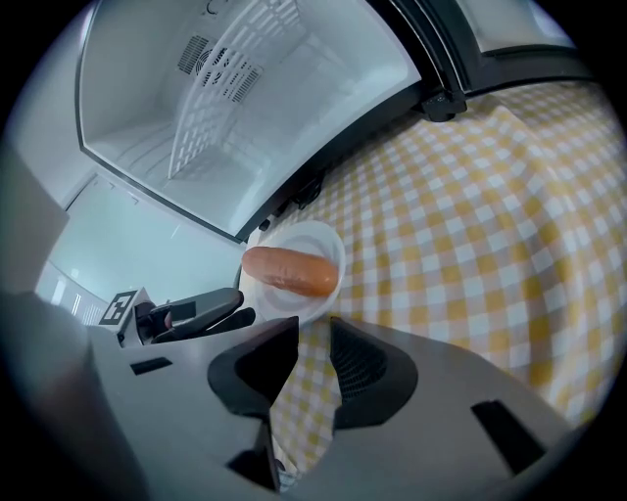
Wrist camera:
Taking depth into account, the spot at pixel (343,287) and the plate at (328,246) are 0.047 meters apart.
The photo places the plate at (328,246) at a depth of 0.149 meters.
The camera sees the spot at pixel (227,174) at a depth of 0.308 meters.
As far as I can tell, the spot at pixel (249,121) is 0.264 meters from the camera.
Of the spot at pixel (343,287) and the spot at pixel (239,117), nearest the camera position is the spot at pixel (343,287).
The spot at pixel (348,193) and the spot at pixel (421,180) are 0.080 meters apart.
Looking through the camera, the spot at pixel (205,162) is about 0.269 meters away.
